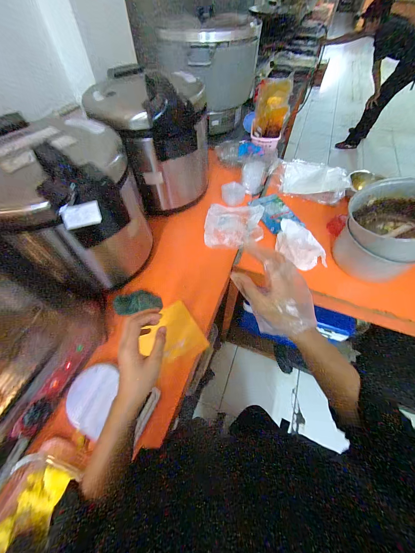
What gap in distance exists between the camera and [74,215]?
391mm

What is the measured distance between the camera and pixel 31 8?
0.645 metres

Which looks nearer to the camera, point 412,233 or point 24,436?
point 24,436

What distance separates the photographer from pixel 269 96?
1010 millimetres

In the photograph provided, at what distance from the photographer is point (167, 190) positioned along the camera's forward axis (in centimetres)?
83.6

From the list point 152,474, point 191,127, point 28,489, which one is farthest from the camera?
point 191,127

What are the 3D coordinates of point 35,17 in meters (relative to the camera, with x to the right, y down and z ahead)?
(-0.533, -0.800, 0.661)

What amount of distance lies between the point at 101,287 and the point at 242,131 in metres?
1.172

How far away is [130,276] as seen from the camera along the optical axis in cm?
66.9

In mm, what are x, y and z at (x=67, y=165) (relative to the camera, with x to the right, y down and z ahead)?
(-257, -204, 394)

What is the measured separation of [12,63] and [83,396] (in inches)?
40.25

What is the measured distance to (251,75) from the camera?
105.5 centimetres

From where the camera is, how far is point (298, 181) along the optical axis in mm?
921

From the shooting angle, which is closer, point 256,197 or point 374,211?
point 374,211

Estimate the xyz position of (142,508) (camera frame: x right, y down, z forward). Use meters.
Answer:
(-0.084, 0.303, 0.279)

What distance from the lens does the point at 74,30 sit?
71.5 centimetres

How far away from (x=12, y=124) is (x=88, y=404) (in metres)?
0.676

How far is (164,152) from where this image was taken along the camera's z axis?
0.649 meters

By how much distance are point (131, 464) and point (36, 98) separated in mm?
1116

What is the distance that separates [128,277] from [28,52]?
802 mm

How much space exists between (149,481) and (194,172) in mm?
856

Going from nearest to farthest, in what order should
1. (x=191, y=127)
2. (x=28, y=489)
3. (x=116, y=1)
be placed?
1. (x=28, y=489)
2. (x=191, y=127)
3. (x=116, y=1)

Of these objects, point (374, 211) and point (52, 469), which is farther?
point (374, 211)
